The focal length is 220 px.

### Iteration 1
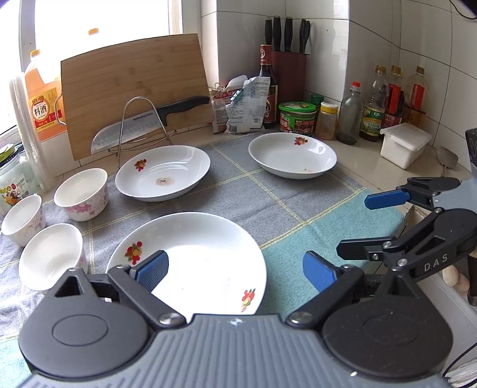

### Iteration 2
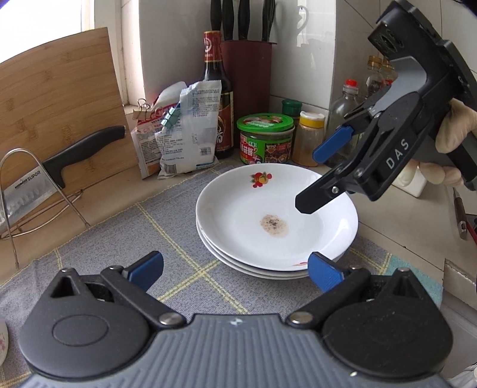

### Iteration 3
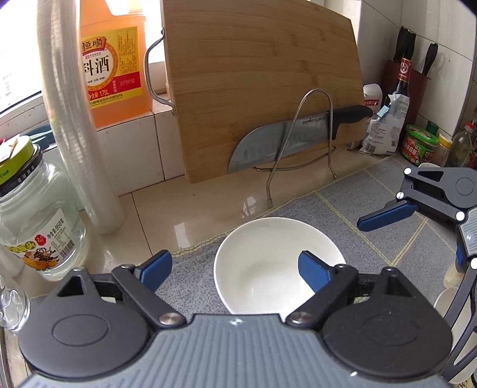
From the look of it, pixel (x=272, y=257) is 215 millimeters from the camera.
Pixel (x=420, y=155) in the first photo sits 527 millimeters from the camera.
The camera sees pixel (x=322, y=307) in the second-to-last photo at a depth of 64 millimeters.
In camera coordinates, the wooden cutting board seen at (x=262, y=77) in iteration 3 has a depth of 239 millimeters.
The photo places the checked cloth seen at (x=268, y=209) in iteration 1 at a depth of 343 millimeters.
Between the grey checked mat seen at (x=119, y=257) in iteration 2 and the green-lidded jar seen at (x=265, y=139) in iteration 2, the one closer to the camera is the grey checked mat.
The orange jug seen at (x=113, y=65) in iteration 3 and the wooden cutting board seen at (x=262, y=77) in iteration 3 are 182 millimeters apart.
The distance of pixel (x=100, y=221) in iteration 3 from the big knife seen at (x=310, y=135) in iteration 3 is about 297 millimeters.
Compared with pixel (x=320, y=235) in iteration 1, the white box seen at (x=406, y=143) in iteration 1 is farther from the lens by 108 millimeters.
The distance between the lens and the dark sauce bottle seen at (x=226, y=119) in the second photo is 387 millimeters.
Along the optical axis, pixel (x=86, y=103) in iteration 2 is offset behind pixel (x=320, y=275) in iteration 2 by 130 millimeters.
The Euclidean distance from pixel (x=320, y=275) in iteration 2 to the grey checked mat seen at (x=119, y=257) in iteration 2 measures 226 millimeters.
